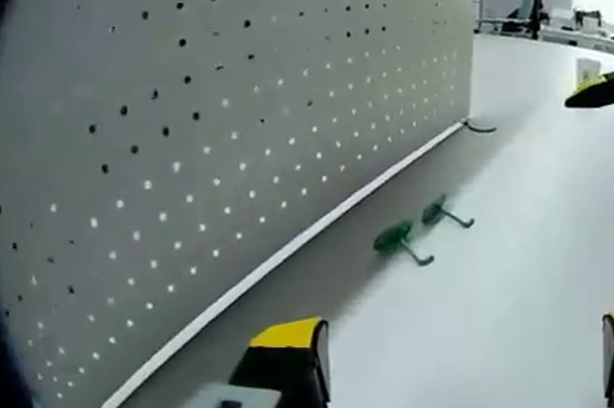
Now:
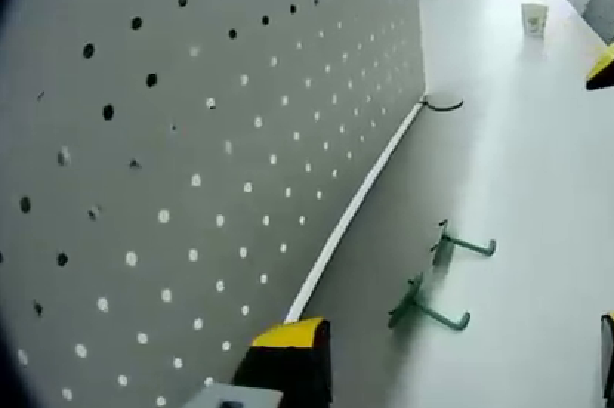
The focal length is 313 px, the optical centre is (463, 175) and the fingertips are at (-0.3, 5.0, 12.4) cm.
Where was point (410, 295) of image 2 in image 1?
[398, 234]
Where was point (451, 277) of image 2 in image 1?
[434, 234]
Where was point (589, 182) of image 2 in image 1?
[575, 196]
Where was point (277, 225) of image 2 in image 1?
[302, 174]
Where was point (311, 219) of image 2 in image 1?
[331, 181]
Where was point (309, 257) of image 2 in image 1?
[321, 208]
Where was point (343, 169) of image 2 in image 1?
[367, 156]
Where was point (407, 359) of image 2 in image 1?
[379, 272]
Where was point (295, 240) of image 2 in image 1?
[314, 189]
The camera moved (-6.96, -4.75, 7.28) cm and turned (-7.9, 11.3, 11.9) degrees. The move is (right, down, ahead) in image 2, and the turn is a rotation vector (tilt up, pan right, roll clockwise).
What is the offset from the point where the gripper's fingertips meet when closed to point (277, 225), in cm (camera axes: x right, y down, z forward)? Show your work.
Match in image 1: (302, 174)
Lens distortion: too large to triangulate
Depth ≈ 16.9 cm
Right of the camera ≈ -11.6 cm
Down from the camera ≈ 3.1 cm
From the fingertips = (right, down, depth) - fingertips = (-11.6, 3.1, 16.9) - (-0.3, 5.0, 12.4) = (-11.3, -1.9, 4.5) cm
Between the fingers? no
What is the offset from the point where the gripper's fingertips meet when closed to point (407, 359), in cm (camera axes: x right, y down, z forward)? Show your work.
Match in image 1: (379, 272)
Lens distortion: too large to triangulate
Depth ≈ 16.8 cm
Right of the camera ≈ -3.5 cm
Down from the camera ≈ 11.5 cm
From the fingertips = (right, down, depth) - fingertips = (-3.5, 11.5, 16.8) - (-0.3, 5.0, 12.4) = (-3.2, 6.5, 4.4) cm
Between the fingers? no
